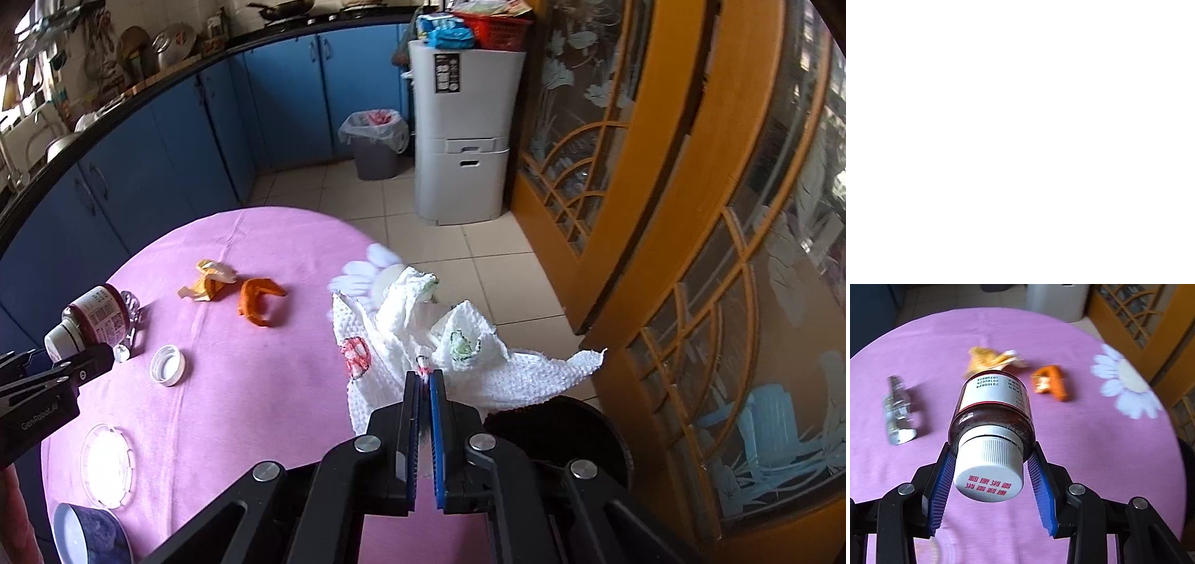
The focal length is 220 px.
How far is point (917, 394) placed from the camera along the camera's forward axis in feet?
0.796

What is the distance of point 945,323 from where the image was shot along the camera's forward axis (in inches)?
11.67

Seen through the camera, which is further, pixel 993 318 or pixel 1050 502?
pixel 993 318

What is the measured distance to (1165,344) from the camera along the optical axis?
0.676m

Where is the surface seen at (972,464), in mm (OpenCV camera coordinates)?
(-18, 15, 78)

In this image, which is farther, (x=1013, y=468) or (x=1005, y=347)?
(x=1005, y=347)

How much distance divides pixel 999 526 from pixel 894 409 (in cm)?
16.0

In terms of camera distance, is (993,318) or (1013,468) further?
(993,318)

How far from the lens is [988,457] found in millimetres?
79

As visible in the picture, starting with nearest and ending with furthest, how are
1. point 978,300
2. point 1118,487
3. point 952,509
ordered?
point 952,509 < point 1118,487 < point 978,300

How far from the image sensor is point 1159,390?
2.560ft

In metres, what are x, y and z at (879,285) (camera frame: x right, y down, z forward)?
(-0.720, -0.699, 0.761)

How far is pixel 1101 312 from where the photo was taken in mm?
1048

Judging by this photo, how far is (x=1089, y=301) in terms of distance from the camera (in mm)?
1116

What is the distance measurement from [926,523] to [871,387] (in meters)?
0.261

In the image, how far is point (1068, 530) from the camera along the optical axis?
0.228 feet

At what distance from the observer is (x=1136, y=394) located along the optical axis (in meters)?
0.265

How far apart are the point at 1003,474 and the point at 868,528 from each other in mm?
58

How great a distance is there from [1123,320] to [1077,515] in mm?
1092

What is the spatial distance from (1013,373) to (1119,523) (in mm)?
224

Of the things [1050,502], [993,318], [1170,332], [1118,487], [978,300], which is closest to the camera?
[1050,502]

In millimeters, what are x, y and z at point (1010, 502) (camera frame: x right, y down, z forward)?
(-9, 78, 204)

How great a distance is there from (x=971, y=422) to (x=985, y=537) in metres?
0.146
